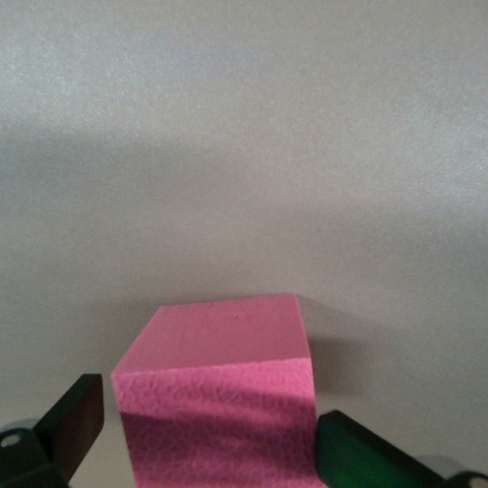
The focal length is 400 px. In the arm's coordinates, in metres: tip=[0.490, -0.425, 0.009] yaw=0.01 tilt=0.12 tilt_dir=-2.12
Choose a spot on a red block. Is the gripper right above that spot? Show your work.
Red block: at (215, 398)
Where the gripper would land: (219, 397)
Gap right in the picture: about 0.005 m
Gap up in the picture: about 0.029 m
Picture right, in the arm's axes = (cos(yaw), sin(yaw)) = (cos(0.01), sin(0.01)) = (1.000, 0.010)
Picture up, in the arm's axes = (-sin(yaw), cos(yaw)) = (-0.010, 1.000)
Move = gap right * picture right + gap up * picture up = 0.005 * (1.000, 0.010) + 0.029 * (-0.010, 1.000) = (0.005, 0.029) m
Goal = tip + move = (0.490, -0.425) + (0.005, 0.029) = (0.495, -0.396) m
Length of the move = sqrt(0.005^2 + 0.029^2) = 0.029 m
Lined up (within 0.02 m)? 0.029 >= 0.02, so no
